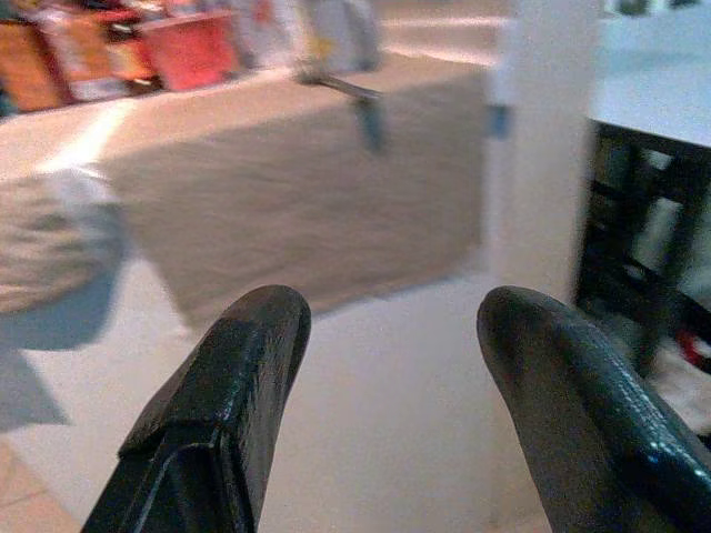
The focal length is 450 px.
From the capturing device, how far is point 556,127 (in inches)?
16.78

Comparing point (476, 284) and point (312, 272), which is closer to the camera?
point (312, 272)

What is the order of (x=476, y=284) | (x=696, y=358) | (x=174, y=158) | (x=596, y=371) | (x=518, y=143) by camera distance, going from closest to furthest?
1. (x=596, y=371)
2. (x=174, y=158)
3. (x=518, y=143)
4. (x=476, y=284)
5. (x=696, y=358)

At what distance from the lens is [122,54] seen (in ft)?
1.975

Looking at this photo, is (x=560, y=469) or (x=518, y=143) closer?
(x=560, y=469)

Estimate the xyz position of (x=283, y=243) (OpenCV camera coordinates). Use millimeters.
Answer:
(-69, -22, 401)

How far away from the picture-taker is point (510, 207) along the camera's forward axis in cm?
46.1

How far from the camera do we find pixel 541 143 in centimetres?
43.1

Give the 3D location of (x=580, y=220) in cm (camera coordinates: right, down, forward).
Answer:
(24.0, -5.3, 50.0)

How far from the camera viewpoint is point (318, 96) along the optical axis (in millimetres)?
391

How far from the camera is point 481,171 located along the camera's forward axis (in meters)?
0.426

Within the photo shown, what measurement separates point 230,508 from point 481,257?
45.6 cm

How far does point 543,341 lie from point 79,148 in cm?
40.7

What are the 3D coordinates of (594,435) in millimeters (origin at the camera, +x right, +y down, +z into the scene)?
(31, 22, 61)

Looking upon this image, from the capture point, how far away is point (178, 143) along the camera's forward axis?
33.4 cm

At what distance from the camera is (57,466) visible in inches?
18.22

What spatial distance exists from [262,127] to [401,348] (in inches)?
11.58

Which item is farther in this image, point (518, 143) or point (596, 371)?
point (518, 143)

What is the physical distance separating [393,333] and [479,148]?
0.719ft

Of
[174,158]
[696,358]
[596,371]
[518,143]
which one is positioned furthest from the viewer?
[696,358]

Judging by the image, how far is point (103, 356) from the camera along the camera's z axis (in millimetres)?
415

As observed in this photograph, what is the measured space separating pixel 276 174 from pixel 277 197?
19 mm

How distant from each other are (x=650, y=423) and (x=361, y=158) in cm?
34.4
